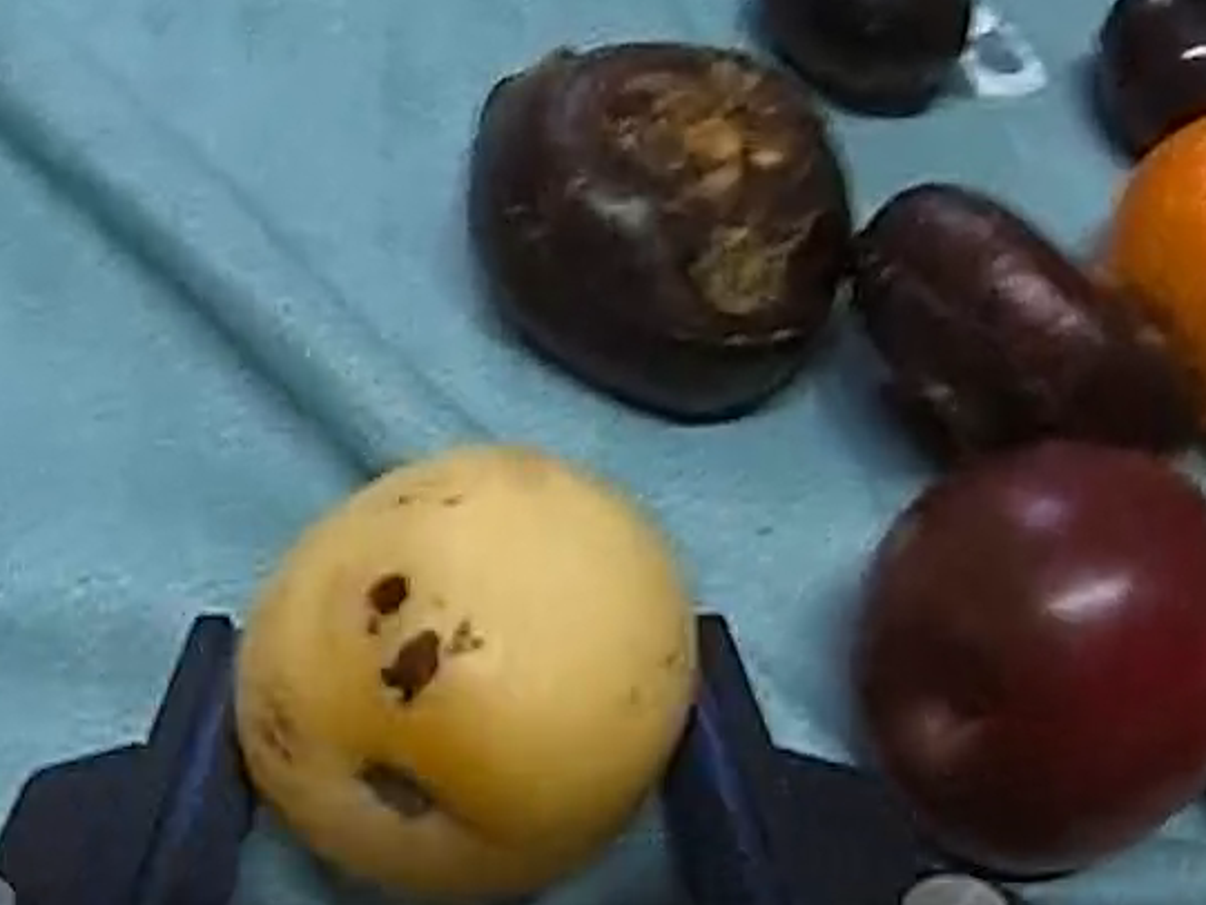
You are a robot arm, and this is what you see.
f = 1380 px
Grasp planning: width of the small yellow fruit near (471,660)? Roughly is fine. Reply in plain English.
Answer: 3 cm, roughly.
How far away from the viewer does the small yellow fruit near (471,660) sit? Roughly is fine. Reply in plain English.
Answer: Roughly 10 cm from the viewpoint.
